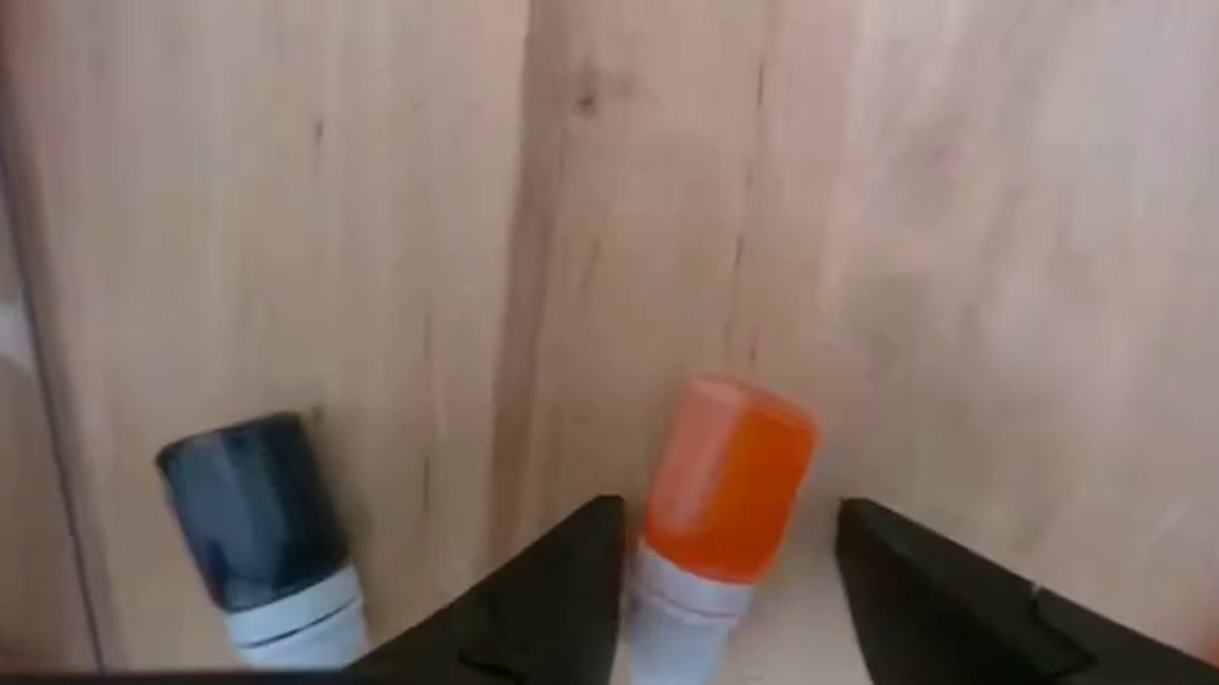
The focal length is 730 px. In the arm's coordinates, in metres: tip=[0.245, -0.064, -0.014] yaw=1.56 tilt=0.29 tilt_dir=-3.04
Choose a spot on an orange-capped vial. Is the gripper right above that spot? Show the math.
Orange-capped vial: at (732, 470)
Spot straight below the gripper: (737, 535)
Offset right in the picture ≈ -0.001 m
Offset up in the picture ≈ 0.011 m
Picture right, in the arm's axes = (cos(yaw), sin(yaw)) = (cos(1.56), sin(1.56)) = (0.011, 1.000)
Picture up, in the arm's axes = (-sin(yaw), cos(yaw)) = (-1.000, 0.011)
Move = offset right · picture right + offset up · picture up = -0.001 · (0.011, 1.000) + 0.011 · (-1.000, 0.011) = (-0.011, -0.001) m
Goal = tip + move = (0.245, -0.064) + (-0.011, -0.001) = (0.234, -0.065) m
Distance to move = √((-0.011)² + (-0.001)²) = 0.011 m
Lined up (within 0.02 m)? 0.011 < 0.02, so yes
